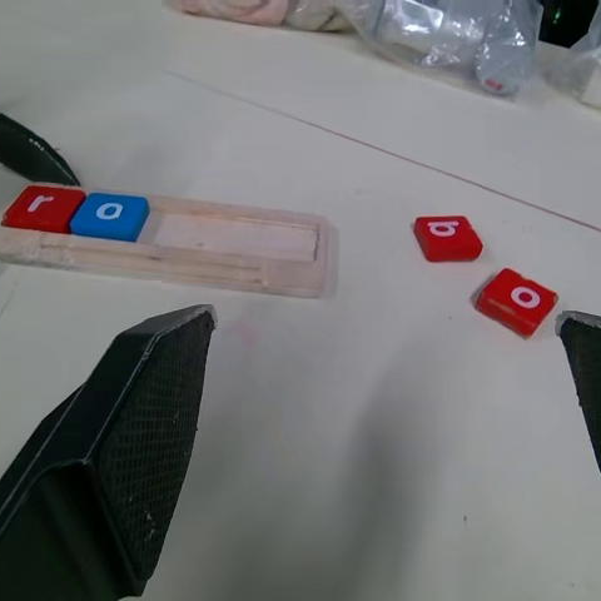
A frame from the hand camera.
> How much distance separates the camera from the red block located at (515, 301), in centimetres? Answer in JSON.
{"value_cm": 24.2}
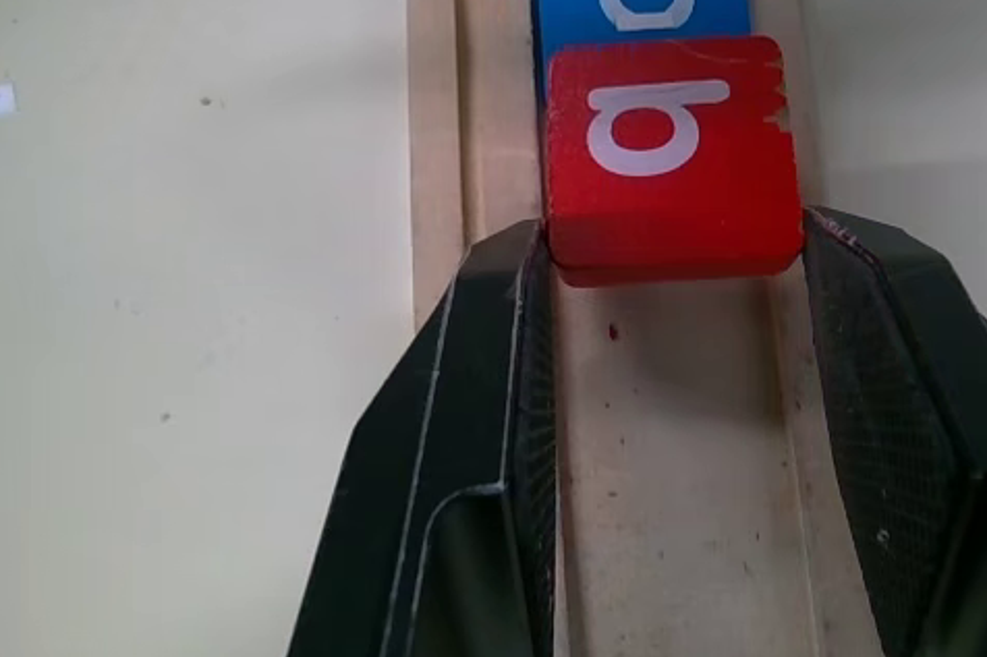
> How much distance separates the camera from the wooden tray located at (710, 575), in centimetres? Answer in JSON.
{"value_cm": 10.8}
